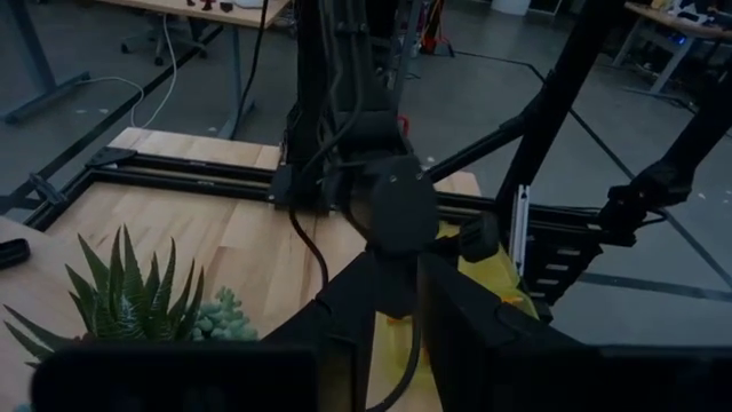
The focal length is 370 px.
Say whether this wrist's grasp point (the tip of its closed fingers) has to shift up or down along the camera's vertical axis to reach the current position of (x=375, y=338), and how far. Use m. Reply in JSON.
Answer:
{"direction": "down", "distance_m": 0.149}

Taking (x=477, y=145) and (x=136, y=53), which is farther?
(x=136, y=53)

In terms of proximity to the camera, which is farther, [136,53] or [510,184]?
[136,53]

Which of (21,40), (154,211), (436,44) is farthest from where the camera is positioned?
(436,44)

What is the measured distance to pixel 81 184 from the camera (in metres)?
0.602

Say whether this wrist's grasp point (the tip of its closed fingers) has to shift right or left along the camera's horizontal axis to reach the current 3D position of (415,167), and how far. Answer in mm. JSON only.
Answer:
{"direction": "right", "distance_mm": 28}

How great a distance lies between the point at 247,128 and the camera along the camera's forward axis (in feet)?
8.088

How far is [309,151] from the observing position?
0.587m

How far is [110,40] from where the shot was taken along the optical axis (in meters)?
3.320

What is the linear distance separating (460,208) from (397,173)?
1.466ft

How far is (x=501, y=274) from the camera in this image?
602mm

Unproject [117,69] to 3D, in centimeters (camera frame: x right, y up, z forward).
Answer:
(-200.1, 111.5, 291.4)

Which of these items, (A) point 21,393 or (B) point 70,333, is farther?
(B) point 70,333

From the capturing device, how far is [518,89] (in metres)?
3.954

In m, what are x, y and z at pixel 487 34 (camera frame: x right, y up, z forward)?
(1.711, 2.507, 5.287)

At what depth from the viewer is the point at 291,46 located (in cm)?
383.0

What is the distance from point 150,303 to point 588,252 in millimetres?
755

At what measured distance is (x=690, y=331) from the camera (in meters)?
1.664

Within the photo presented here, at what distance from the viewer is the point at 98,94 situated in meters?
2.585

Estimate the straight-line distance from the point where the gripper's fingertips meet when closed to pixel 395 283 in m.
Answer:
0.224

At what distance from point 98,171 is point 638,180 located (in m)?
0.931

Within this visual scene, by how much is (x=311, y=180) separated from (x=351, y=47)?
1.040ft

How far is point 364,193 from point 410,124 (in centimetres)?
275.5

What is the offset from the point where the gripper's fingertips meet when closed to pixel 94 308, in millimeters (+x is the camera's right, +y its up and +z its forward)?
(-150, -31, 78)

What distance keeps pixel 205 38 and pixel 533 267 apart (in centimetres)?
376.6

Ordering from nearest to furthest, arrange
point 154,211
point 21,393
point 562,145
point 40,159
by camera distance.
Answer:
point 21,393 < point 154,211 < point 40,159 < point 562,145

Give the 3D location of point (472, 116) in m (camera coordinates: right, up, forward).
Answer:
(0.918, 0.821, 3.256)
